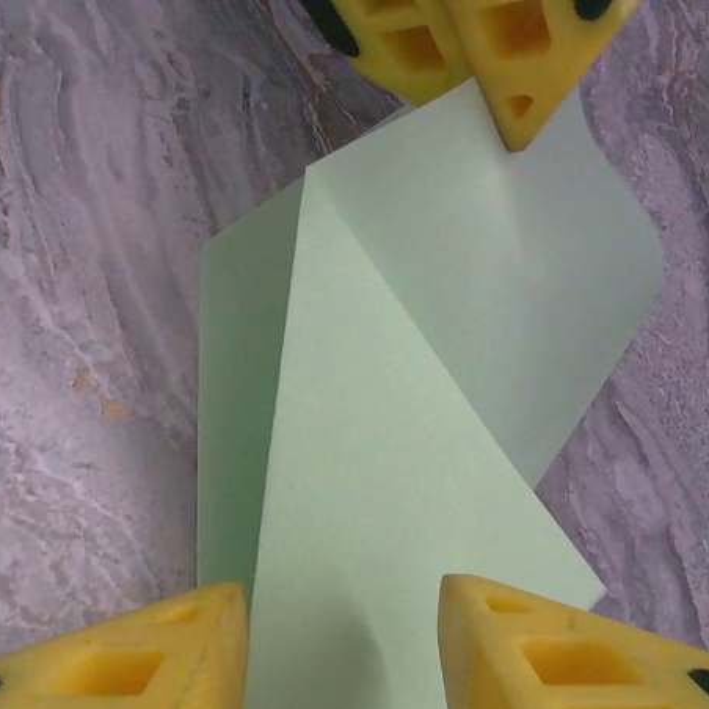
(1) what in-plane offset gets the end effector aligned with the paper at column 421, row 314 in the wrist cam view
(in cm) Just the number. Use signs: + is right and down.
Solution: +1.6, -3.1
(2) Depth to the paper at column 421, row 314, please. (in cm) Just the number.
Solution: 12.3
